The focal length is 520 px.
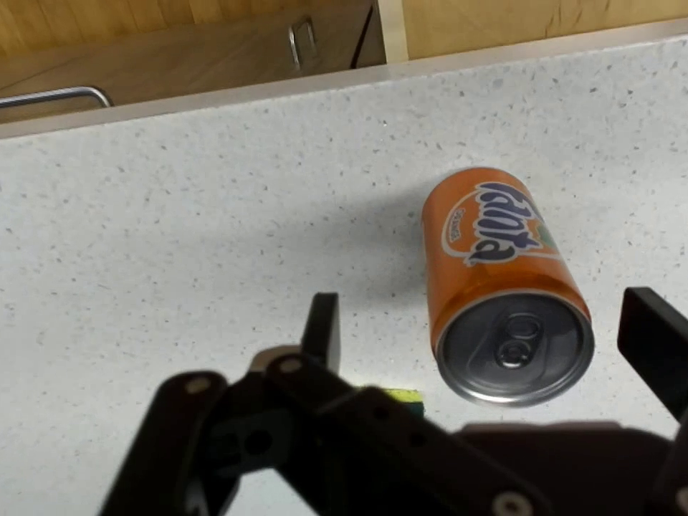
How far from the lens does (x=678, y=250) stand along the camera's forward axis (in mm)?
265

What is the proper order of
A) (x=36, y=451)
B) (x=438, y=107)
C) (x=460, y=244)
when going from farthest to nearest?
(x=36, y=451)
(x=438, y=107)
(x=460, y=244)

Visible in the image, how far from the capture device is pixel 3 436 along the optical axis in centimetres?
38.8

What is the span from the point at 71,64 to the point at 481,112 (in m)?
0.69

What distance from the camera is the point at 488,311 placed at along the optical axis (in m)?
0.17

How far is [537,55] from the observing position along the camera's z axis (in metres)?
0.23

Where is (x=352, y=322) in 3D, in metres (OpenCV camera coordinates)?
(0.006, 0.038, 0.308)

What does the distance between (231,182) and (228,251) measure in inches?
1.64

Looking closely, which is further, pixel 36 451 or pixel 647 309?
pixel 36 451

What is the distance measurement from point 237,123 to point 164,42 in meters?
0.63

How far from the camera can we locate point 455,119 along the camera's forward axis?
0.785 feet

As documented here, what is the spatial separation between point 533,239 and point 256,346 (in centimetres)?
19.3

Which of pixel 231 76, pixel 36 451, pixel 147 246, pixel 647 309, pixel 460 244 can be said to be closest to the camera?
pixel 647 309

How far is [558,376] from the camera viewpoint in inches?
7.13

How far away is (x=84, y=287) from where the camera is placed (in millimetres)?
311

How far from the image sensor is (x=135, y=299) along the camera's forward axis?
313 mm

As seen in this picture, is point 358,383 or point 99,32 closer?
point 358,383

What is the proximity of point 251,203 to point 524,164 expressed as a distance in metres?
0.14

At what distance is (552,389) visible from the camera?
0.605ft

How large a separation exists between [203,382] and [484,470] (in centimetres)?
6.0

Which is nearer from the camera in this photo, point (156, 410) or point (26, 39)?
point (156, 410)

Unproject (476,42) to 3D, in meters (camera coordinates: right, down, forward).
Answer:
(0.094, -0.153, 0.363)

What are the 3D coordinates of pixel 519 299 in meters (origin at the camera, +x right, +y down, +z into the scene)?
(0.057, 0.013, 0.167)
